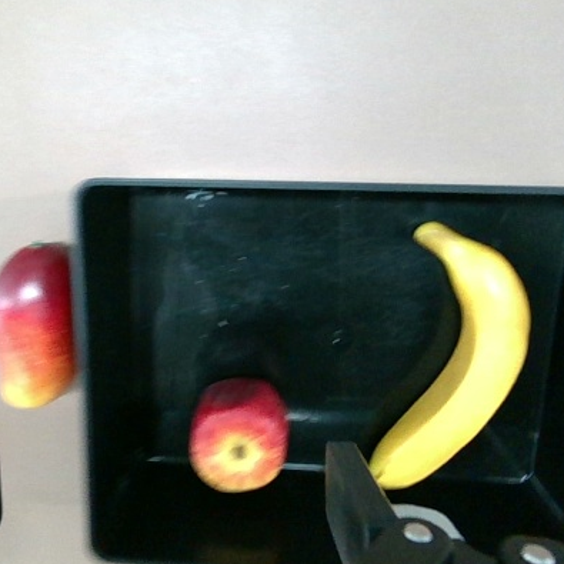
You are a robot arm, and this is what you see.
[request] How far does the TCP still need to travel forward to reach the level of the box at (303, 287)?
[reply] 23.4 cm
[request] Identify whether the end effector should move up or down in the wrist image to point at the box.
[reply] Up
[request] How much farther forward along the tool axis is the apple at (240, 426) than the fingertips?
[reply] 18.7 cm
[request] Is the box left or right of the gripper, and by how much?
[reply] Right: 8.3 cm
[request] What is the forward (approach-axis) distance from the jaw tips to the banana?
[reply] 17.8 cm
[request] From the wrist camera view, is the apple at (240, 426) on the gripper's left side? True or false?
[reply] False
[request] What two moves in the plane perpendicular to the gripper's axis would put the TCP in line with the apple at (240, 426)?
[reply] Right: 3.5 cm; down: 7.0 cm
